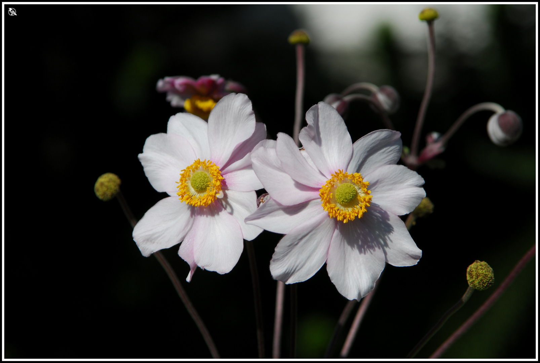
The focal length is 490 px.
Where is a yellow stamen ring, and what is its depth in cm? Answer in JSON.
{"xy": [345, 196], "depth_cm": 16.4}
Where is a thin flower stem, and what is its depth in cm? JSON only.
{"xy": [174, 282], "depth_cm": 19.8}
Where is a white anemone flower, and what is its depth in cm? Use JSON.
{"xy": [336, 202], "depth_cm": 16.9}
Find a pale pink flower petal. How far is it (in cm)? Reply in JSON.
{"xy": [354, 260], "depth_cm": 17.0}
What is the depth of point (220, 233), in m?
0.17
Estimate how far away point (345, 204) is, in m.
0.17
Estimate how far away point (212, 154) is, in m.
0.18
